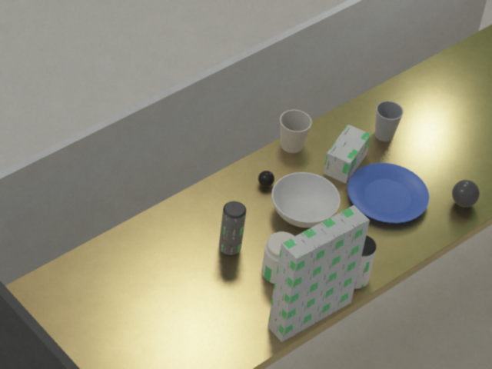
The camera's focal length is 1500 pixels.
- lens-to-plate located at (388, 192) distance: 364 cm
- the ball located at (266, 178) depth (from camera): 359 cm
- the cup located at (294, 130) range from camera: 373 cm
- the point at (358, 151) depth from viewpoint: 364 cm
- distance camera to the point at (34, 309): 330 cm
